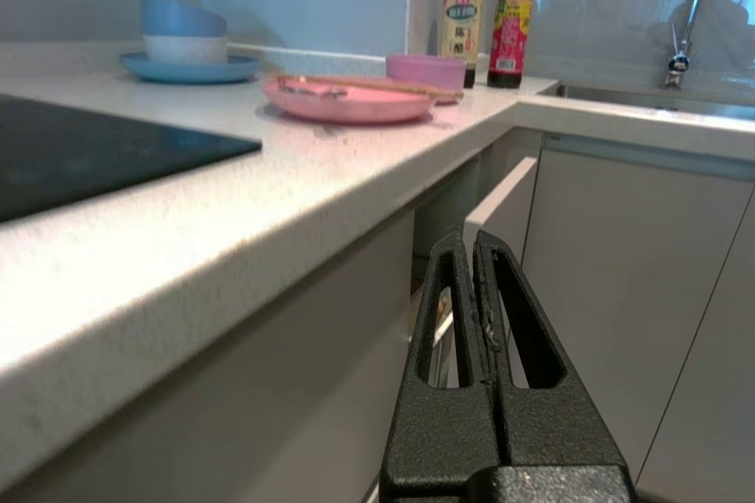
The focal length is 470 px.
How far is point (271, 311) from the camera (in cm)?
29.1
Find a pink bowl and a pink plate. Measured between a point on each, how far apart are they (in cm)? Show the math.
Pink bowl: pixel (431, 70), depth: about 60.4 cm
Pink plate: pixel (368, 106), depth: about 45.3 cm
Offset across the image: about 11.8 cm
Depth offset = 60.4 - 45.3 = 15.1 cm
Total distance = sqrt(offset across the image^2 + depth offset^2) = sqrt(11.8^2 + 15.1^2) = 19.2 cm
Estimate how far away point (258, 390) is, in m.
0.298
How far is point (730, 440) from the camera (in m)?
0.868
